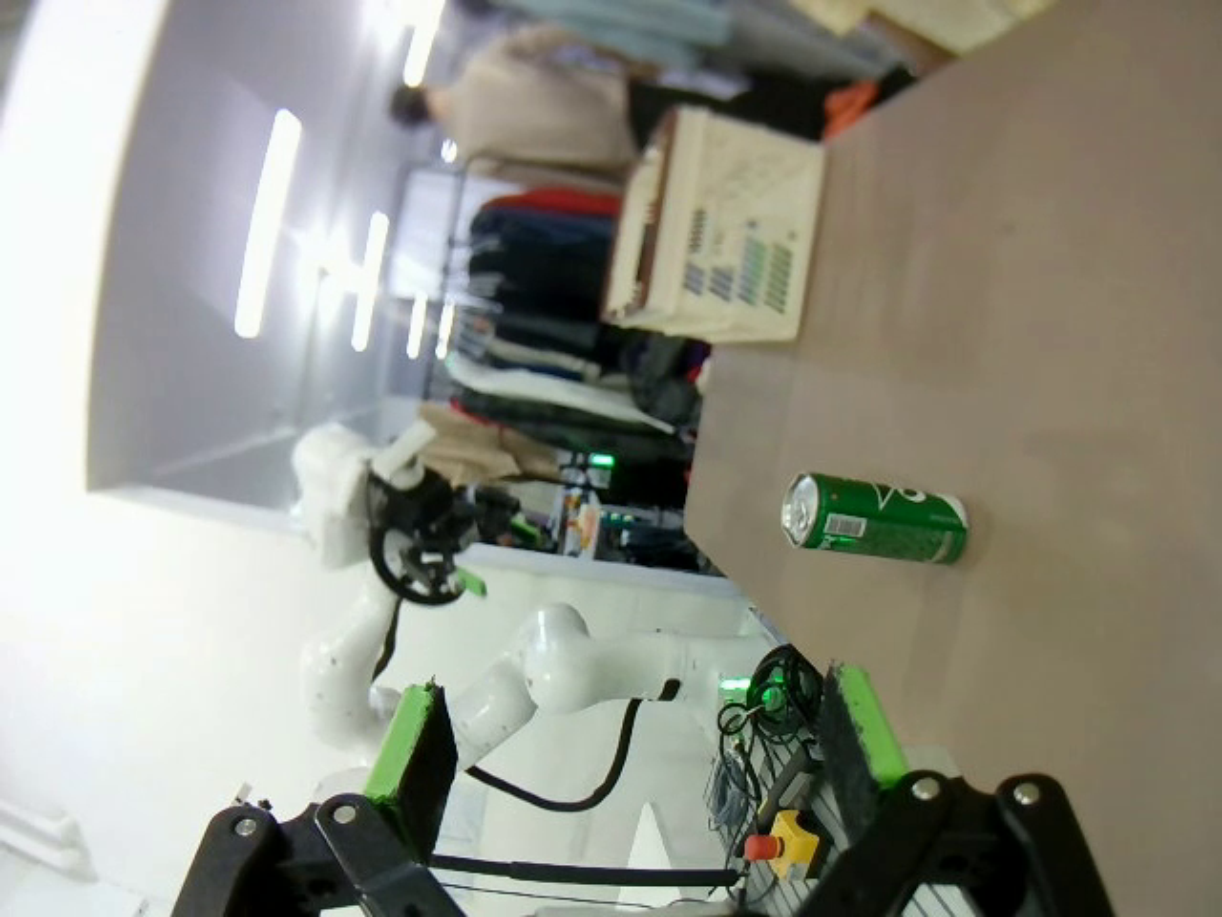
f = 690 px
I'm about to grab the can. How wide is it? Roughly is fine. Spell it out.
Five centimetres.
depth from camera for the can
Roughly is fine. Spell it out.
Forty-four centimetres.
